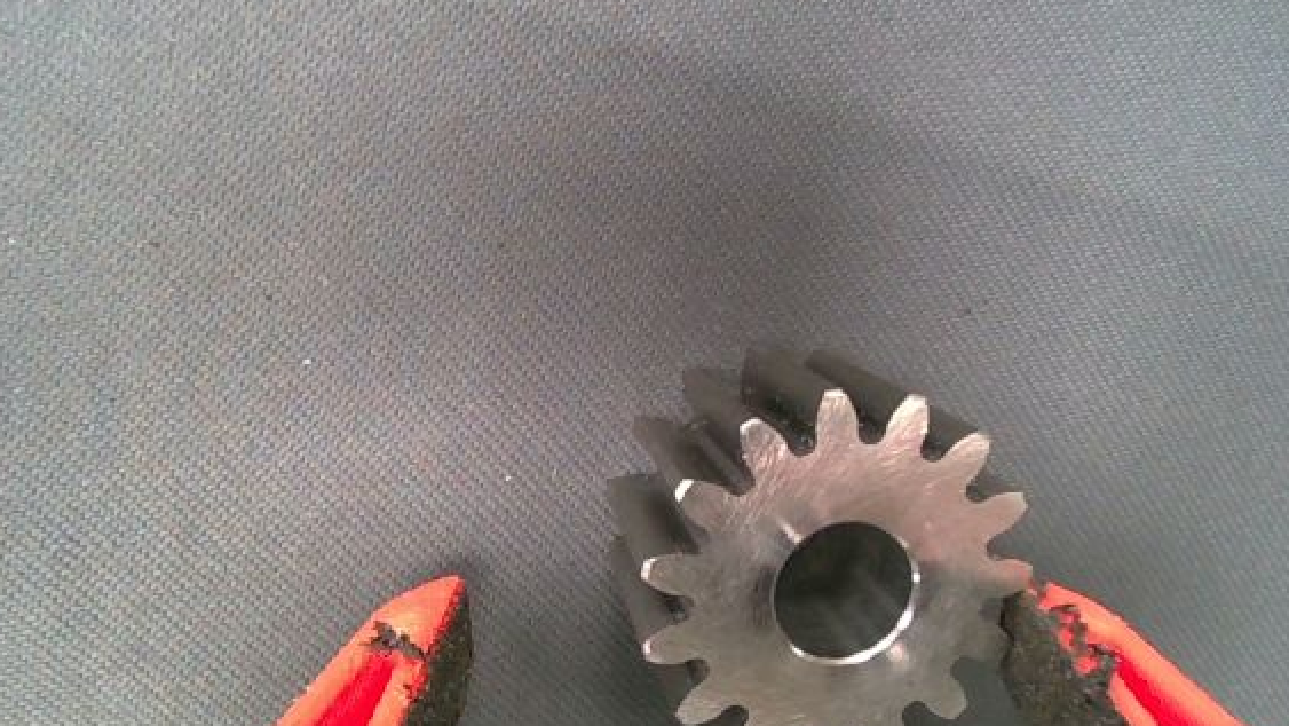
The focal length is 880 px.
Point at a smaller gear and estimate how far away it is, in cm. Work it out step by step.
Pixel: (829, 575)
Edge pixels: (624, 476), (989, 658)
Apparent size = √((989 − 624)² + (658 − 476)²) = 408 px
Actual size ≈ 4.2 cm
Depth = focal length × actual size / apparent size = 880 × 4.2 / 408 = 9.1 cm
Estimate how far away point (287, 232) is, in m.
0.097
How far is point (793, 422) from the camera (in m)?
0.084
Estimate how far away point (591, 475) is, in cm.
11.0
